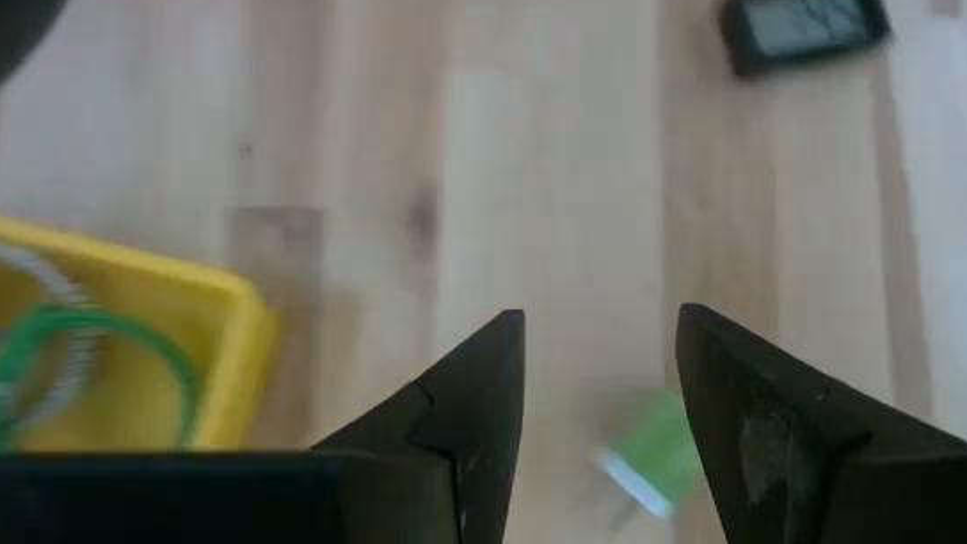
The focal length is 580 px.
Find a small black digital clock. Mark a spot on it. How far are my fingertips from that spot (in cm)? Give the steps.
Where the fingertips would meet: pixel (608, 330), depth ~ 11.0 cm
Small black digital clock: pixel (809, 20), depth ~ 23.0 cm
Ahead = object depth - fingertip depth = 23.0 - 11.0 = 12.0 cm
Right of the fingertips ~ 9.2 cm
Down from the fingertips ~ -10.3 cm
Total distance = sqrt(ahead**2 + right**2 + down**2) = sqrt(12.0**2 + 9.2**2 + (-10.3)**2) = 18.3 cm
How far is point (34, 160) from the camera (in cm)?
22.1
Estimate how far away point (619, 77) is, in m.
0.236
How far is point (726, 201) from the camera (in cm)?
23.1
